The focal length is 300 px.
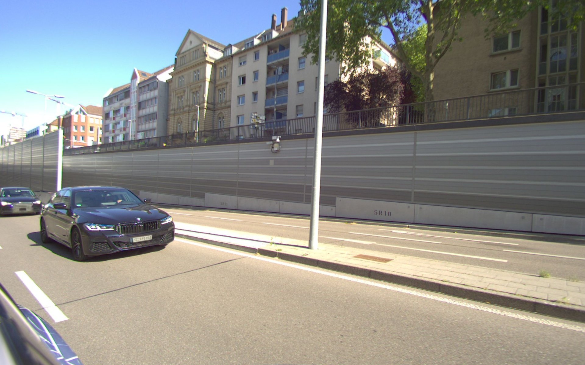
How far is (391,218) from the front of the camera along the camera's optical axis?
45.0 ft

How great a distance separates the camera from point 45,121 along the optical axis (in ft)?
76.9

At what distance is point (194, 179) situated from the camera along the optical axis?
24.8 m

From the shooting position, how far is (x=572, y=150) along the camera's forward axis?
988 cm

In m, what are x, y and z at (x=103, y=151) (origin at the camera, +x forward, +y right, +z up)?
(39.84, -24.23, 3.78)

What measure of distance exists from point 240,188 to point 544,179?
52.2ft

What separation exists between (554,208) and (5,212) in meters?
23.4

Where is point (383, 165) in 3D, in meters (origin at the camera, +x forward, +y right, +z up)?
(14.11, 4.45, 0.74)

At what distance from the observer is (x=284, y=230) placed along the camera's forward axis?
36.0 ft

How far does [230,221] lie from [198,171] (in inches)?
448

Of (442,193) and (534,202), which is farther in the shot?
(442,193)

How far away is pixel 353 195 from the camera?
1507 cm

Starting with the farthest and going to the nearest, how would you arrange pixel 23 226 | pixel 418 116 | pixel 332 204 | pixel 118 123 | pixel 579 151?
1. pixel 118 123
2. pixel 418 116
3. pixel 332 204
4. pixel 23 226
5. pixel 579 151

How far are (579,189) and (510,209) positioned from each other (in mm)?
1959

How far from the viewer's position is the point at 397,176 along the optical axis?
13.7 meters

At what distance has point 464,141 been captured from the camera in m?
11.9

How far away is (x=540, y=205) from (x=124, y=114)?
246ft

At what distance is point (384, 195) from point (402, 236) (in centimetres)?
426

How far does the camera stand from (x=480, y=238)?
9978 millimetres

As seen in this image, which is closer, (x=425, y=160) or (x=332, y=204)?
(x=425, y=160)

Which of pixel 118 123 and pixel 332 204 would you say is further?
pixel 118 123

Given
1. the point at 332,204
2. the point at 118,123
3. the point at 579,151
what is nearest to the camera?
the point at 579,151

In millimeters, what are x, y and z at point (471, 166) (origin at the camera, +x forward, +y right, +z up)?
(11751, 7112, 553)
